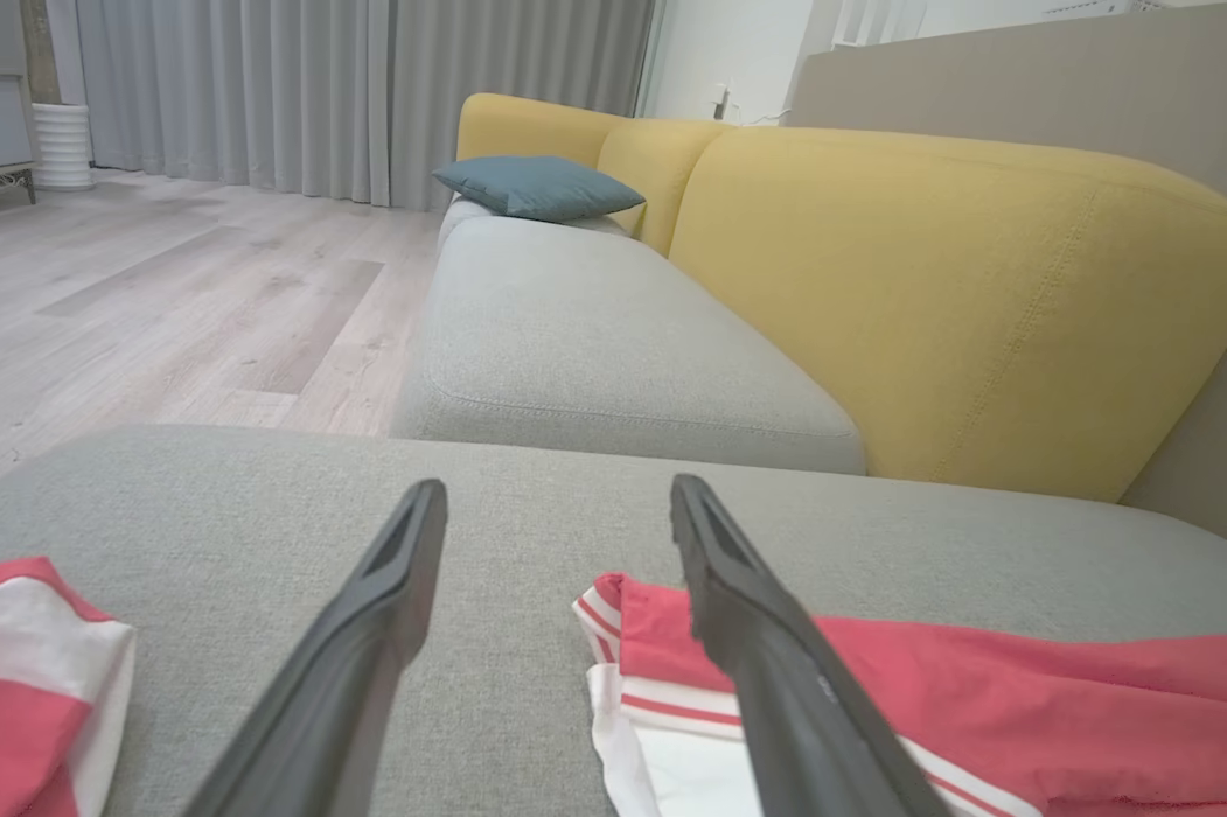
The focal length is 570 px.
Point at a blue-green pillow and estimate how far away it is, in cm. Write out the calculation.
Pixel: (531, 188)
Edges: (452, 189), (632, 189)
Apparent span = 632 - 452 = 180 px
Physical span ≈ 53.9 cm
Distance = focal length × physical span / apparent span = 570 × 53.9 / 180 = 170.7 cm
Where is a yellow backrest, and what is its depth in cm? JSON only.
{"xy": [998, 284], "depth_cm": 58.4}
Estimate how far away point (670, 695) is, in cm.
21.7
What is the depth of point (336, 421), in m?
1.144
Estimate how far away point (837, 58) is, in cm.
142.8
